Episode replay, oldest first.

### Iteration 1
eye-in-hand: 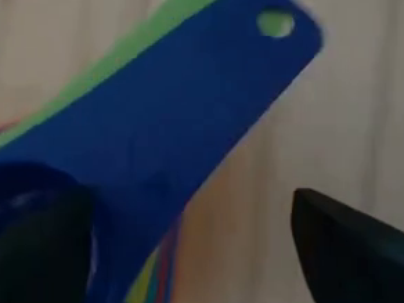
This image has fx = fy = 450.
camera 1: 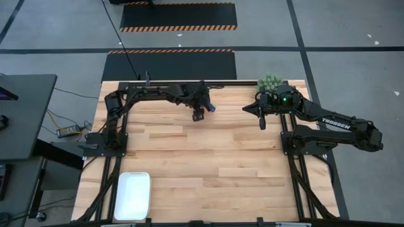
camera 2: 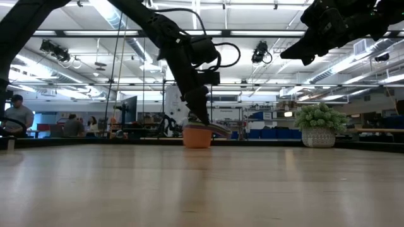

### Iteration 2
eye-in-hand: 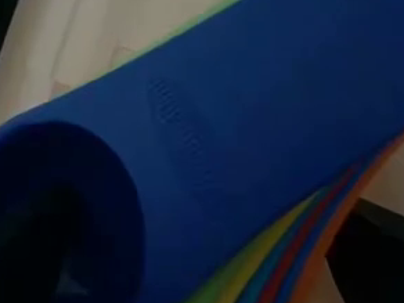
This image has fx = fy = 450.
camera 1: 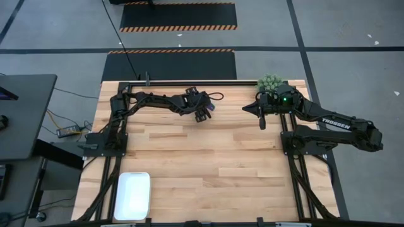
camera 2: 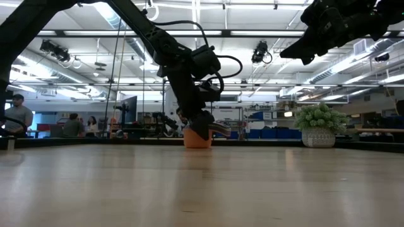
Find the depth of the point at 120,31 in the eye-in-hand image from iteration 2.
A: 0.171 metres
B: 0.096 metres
A
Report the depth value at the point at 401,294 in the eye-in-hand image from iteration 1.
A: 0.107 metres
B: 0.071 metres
B
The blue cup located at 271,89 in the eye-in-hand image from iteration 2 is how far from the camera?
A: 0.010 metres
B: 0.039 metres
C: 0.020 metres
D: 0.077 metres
D
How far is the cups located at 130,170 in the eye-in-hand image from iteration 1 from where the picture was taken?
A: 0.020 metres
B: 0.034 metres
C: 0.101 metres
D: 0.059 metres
C
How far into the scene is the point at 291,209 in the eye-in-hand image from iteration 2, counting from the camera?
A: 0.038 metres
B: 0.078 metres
B
